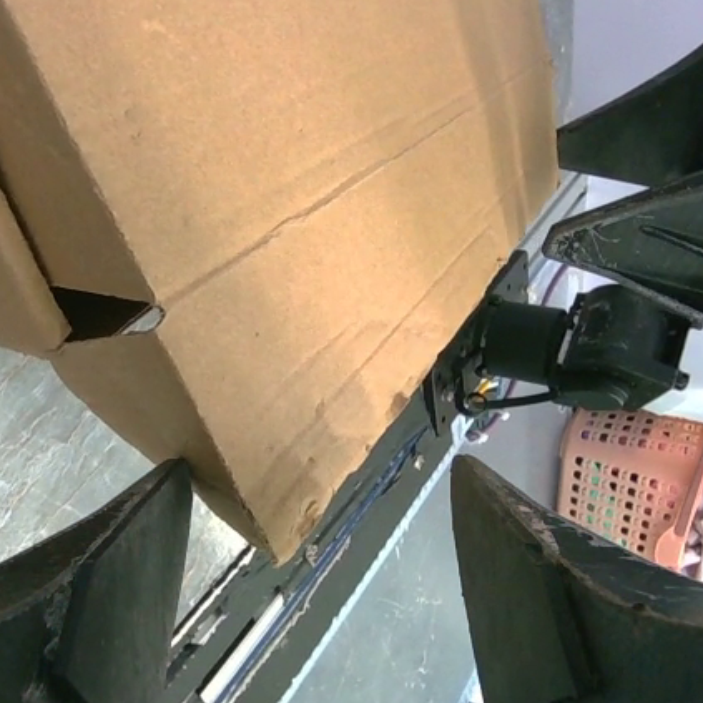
- How much space is there between your fingertips and the box at <236, 201>?
- 2.4 inches
